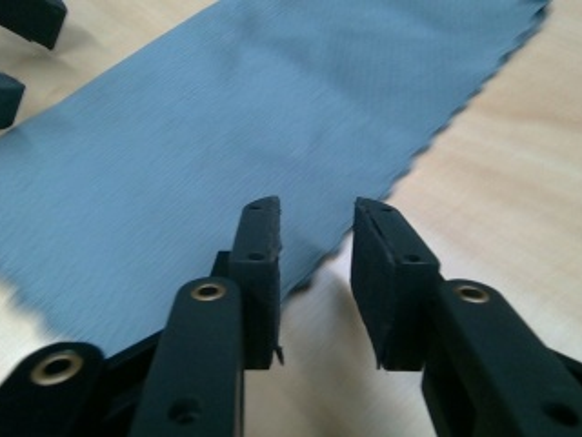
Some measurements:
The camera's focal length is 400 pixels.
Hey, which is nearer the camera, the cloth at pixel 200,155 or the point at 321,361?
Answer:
the point at 321,361
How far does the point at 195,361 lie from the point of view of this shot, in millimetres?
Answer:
55 millimetres from the camera.
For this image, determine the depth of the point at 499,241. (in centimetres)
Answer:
Somewhere near 12.5 centimetres.
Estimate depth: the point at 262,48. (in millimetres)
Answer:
The point at 262,48 sits about 177 millimetres away.
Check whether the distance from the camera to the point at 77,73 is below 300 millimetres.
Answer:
yes
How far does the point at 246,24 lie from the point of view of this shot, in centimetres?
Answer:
That's 18.7 centimetres.
